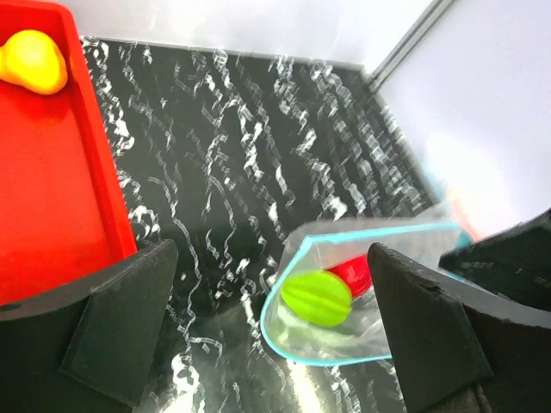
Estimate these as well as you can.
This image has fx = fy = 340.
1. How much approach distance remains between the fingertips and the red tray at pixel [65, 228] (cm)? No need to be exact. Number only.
15
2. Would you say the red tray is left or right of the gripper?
left
